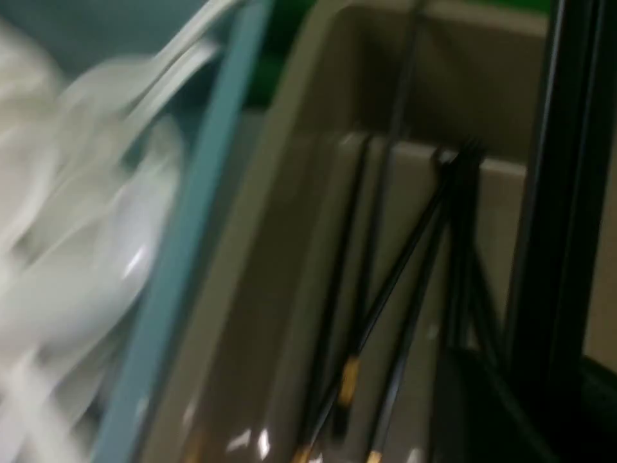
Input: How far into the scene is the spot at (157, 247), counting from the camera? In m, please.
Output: The distance between the lens and the spot at (157, 247) is 0.28 m.
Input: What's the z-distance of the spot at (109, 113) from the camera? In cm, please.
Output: The estimated depth of the spot at (109, 113) from the camera is 32 cm.
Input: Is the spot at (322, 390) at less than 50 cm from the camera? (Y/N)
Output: Y
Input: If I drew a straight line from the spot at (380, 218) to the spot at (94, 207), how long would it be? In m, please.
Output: As the crow flies, the spot at (380, 218) to the spot at (94, 207) is 0.17 m.
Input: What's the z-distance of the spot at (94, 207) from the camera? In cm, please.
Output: The spot at (94, 207) lies at roughly 28 cm from the camera.
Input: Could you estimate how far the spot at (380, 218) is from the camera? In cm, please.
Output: The camera is separated from the spot at (380, 218) by 36 cm.
